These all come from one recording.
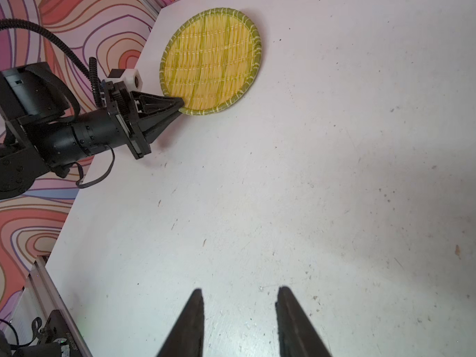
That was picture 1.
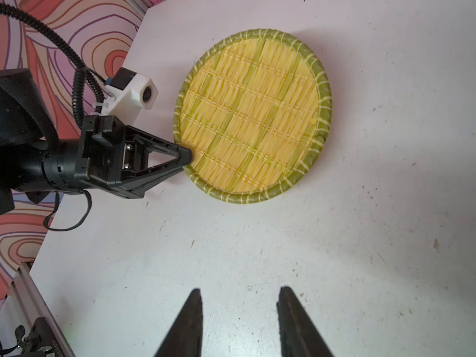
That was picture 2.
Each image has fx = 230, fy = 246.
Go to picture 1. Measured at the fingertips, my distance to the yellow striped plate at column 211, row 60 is 40.9 cm.
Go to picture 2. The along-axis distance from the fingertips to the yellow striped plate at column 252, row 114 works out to 20.8 cm.
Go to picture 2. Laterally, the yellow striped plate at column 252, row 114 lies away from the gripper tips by 0.9 cm right.
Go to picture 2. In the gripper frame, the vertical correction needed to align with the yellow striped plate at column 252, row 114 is 1.8 cm up.
